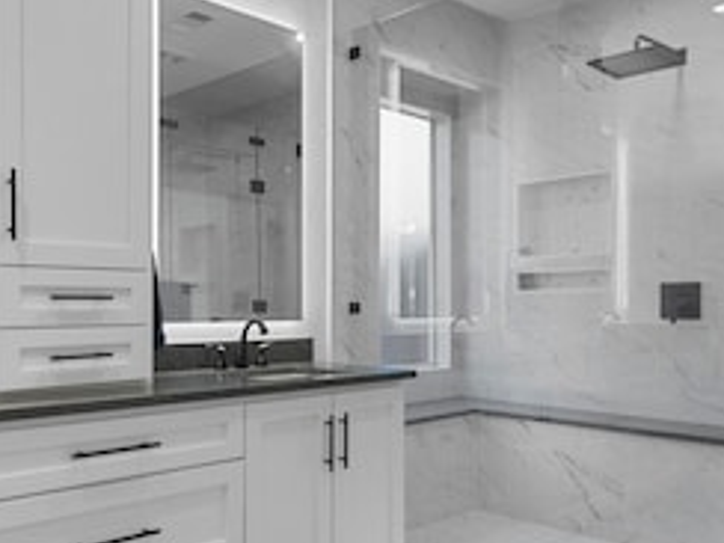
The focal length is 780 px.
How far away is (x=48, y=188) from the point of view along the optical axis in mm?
2158

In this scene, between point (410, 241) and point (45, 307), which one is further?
point (410, 241)

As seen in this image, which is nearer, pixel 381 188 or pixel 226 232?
pixel 226 232

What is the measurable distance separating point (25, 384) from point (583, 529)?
267cm

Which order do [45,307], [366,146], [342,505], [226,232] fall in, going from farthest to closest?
1. [366,146]
2. [226,232]
3. [342,505]
4. [45,307]

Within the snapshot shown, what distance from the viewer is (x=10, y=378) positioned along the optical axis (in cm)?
205

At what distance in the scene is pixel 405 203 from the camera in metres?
3.83

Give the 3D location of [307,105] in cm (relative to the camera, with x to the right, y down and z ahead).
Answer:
(-26, -72, 343)

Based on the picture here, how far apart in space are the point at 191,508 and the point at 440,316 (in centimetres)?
210

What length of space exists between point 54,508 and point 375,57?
2.58 metres

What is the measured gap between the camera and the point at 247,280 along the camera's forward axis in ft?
10.4

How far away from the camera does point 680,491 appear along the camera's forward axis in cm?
350

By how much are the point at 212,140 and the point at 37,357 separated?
1.26 meters

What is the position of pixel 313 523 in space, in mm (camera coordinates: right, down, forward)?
(-169, 806, 2466)

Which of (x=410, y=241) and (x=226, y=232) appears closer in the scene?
(x=226, y=232)

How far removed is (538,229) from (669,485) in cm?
129

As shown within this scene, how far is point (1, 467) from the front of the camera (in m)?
1.71

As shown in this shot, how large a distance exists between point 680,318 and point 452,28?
1.72 m

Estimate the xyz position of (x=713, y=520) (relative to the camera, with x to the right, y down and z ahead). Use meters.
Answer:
(1.43, 1.04, 3.42)

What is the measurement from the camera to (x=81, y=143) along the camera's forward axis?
7.31 feet

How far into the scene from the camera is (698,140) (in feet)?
11.9

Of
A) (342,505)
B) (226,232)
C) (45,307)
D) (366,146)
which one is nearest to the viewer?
(45,307)

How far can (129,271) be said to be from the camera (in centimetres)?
234
